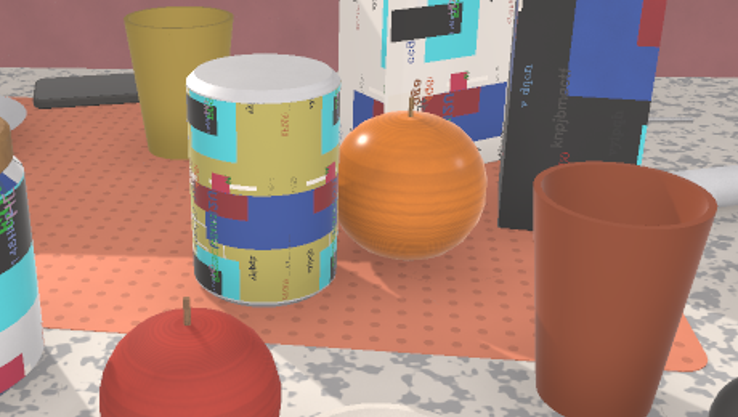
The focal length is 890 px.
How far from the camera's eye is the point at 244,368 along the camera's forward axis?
29.7 cm

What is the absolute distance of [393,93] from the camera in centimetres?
55.4

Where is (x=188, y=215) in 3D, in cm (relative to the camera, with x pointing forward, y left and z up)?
(52.5, 10.9, -0.4)

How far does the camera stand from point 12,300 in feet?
1.13

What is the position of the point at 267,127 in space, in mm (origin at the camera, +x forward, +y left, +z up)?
(390, 46, 36)

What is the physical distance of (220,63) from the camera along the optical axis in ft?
1.40

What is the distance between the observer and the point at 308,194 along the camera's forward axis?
0.41 metres

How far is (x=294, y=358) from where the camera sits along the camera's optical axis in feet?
1.29

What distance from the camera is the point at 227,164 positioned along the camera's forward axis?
0.40 meters

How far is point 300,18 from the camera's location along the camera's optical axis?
3.123ft

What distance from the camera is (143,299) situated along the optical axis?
1.423 ft

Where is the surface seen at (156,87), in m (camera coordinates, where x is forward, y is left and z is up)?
(0.584, 0.143, 0.081)

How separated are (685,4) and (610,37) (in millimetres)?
544
